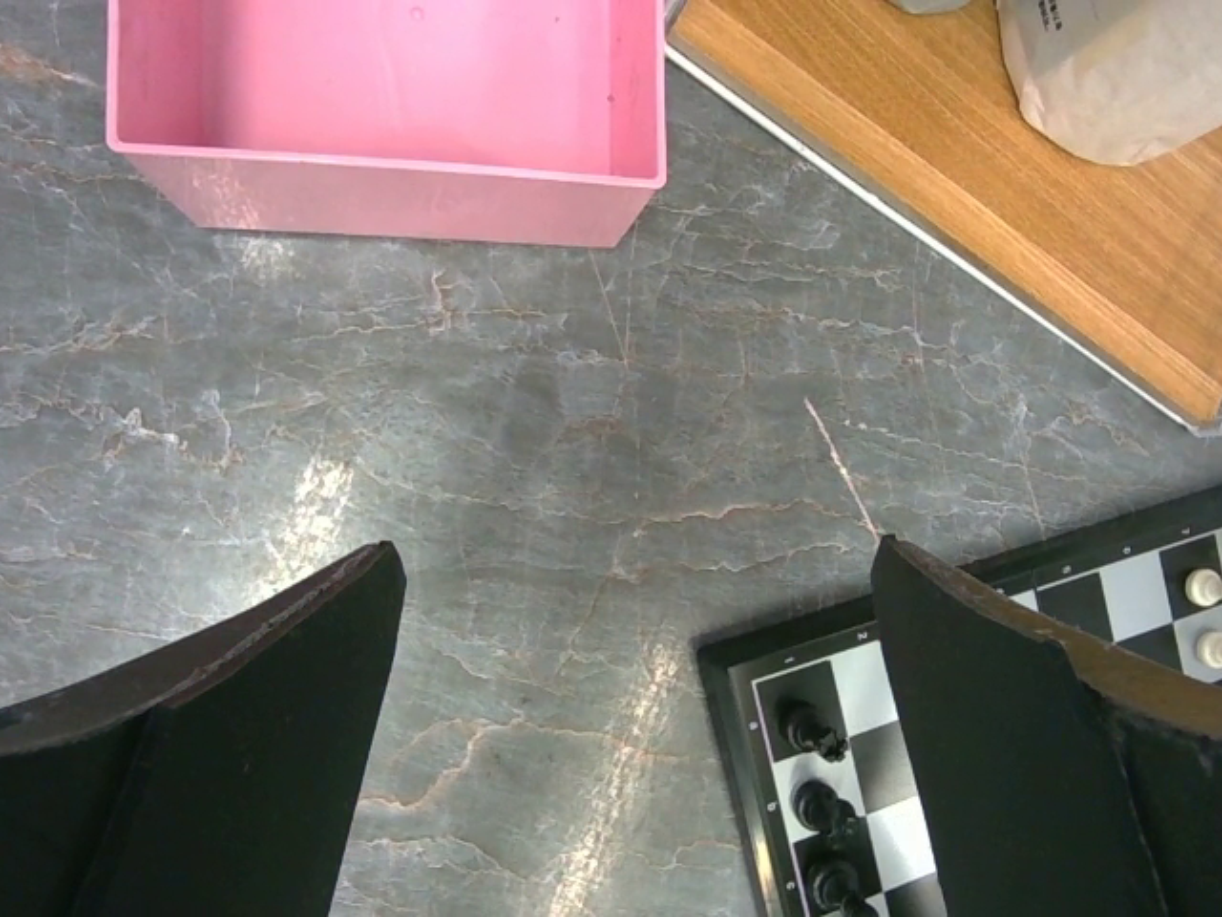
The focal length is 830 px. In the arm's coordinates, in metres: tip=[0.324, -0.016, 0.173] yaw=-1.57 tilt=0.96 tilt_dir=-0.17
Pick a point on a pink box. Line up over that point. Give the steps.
Pink box: pixel (428, 119)
Where the gripper would land: (536, 538)
Gap right in the image ≈ -0.042 m
Gap up in the image ≈ 0.153 m
Image right, in the arm's axes = (cos(yaw), sin(yaw)) = (cos(-1.57), sin(-1.57)) = (0.001, -1.000)
Image up, in the arm's axes = (-sin(yaw), cos(yaw)) = (1.000, 0.001)
Move = gap right × image right + gap up × image up = -0.042 × (0.001, -1.000) + 0.153 × (1.000, 0.001) = (0.153, 0.042) m
New position = tip + move = (0.324, -0.016) + (0.153, 0.042) = (0.477, 0.026) m
Distance to move = √(0.153² + 0.042²) = 0.159 m
Lined up before moving (within 0.02 m)? 0.159 ≥ 0.02, so no
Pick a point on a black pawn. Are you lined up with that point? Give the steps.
Black pawn: pixel (810, 734)
Where the gripper would land: (536, 538)
Gap right in the image ≈ 0.100 m
Gap up in the image ≈ -0.073 m
Image right, in the arm's axes = (cos(yaw), sin(yaw)) = (cos(-1.57), sin(-1.57)) = (0.001, -1.000)
Image up, in the arm's axes = (-sin(yaw), cos(yaw)) = (1.000, 0.001)
Move = gap right × image right + gap up × image up = 0.100 × (0.001, -1.000) + (-0.073) × (1.000, 0.001) = (-0.073, -0.100) m
New position = tip + move = (0.324, -0.016) + (-0.073, -0.100) = (0.251, -0.116) m
Distance to move = √((-0.073)² + (-0.100)²) = 0.124 m
Lined up (within 0.02 m)? 0.124 ≥ 0.02, so no
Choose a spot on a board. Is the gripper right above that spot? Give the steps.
Board: pixel (1096, 577)
Where the gripper would land: (536, 538)
Gap right in the image ≈ 0.233 m
Gap up in the image ≈ -0.018 m
Image right, in the arm's axes = (cos(yaw), sin(yaw)) = (cos(-1.57), sin(-1.57)) = (0.001, -1.000)
Image up, in the arm's axes = (-sin(yaw), cos(yaw)) = (1.000, 0.001)
Move = gap right × image right + gap up × image up = 0.233 × (0.001, -1.000) + (-0.018) × (1.000, 0.001) = (-0.018, -0.233) m
New position = tip + move = (0.324, -0.016) + (-0.018, -0.233) = (0.306, -0.249) m
Distance to move = √((-0.018)² + (-0.233)²) = 0.234 m
Lined up (within 0.02 m)? 0.234 ≥ 0.02, so no
